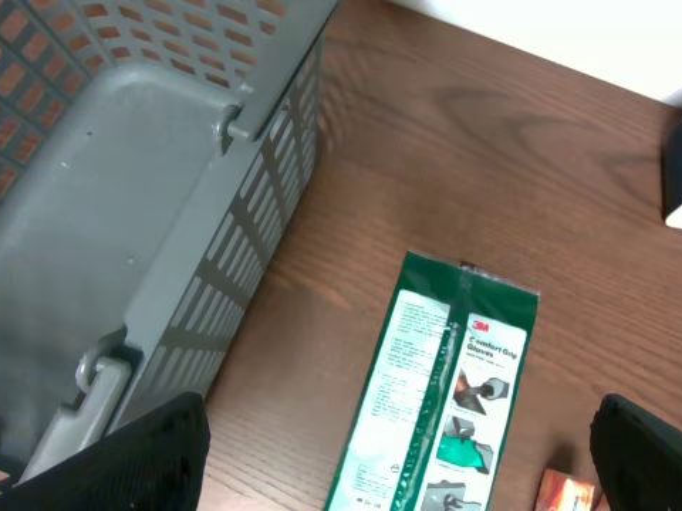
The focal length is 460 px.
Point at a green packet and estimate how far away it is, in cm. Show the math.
Position in the image: (424, 449)
Endpoints: (367, 379), (508, 423)
Size in the image = √((508 - 367)² + (423 - 379)²) = 148 px
Real size ≈ 13.5 cm
Distance = focal length × real size / size in the image = 460 × 13.5 / 148 = 42.0 cm
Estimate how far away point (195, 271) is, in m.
0.18
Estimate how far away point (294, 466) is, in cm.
40.2
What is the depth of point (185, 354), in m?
0.26
